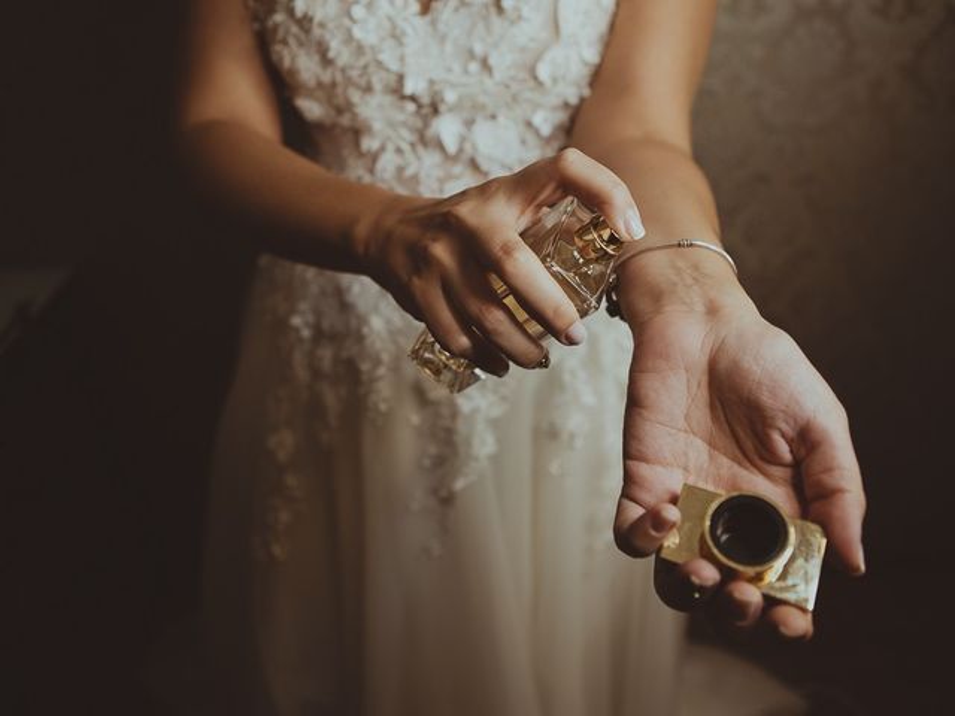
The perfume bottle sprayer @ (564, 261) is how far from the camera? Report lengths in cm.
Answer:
54.5
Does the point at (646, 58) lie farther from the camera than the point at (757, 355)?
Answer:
Yes.
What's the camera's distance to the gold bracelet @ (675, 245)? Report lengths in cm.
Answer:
58.8
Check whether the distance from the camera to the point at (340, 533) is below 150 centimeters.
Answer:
Yes.
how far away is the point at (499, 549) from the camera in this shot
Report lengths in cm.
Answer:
70.4
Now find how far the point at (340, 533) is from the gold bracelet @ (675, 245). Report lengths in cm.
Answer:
26.5
